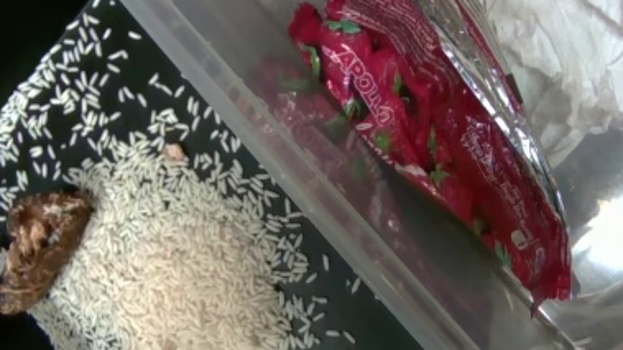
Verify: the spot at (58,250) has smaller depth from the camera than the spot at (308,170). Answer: No
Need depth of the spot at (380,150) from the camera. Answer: 18.3 centimetres
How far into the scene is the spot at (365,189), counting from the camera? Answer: 16.8 centimetres
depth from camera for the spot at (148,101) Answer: 24.5 centimetres
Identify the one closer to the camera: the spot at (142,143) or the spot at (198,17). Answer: The spot at (198,17)
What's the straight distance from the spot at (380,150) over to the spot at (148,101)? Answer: 11.8 centimetres
